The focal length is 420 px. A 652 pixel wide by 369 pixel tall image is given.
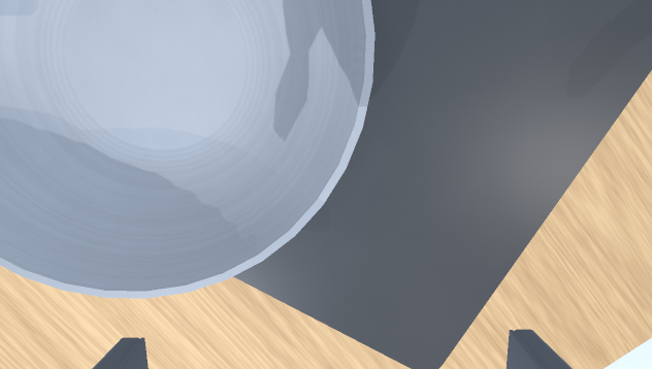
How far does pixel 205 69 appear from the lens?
18.7 centimetres

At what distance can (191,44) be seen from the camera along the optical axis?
0.185 m

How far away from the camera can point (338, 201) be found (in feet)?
0.671

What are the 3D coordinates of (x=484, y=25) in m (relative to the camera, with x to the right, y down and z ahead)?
(0.070, -0.071, 0.189)

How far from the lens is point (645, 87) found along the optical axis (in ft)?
0.643

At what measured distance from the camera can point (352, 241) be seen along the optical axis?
20.9cm

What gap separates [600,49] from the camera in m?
0.191

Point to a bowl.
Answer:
(127,100)

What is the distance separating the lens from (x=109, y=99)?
190 millimetres

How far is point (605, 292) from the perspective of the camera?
0.217 m

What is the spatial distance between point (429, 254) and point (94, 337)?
0.580ft

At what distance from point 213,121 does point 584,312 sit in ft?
0.689

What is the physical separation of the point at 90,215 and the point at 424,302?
16.2 cm

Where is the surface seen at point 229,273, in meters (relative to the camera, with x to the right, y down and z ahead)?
(-0.036, 0.034, 0.160)
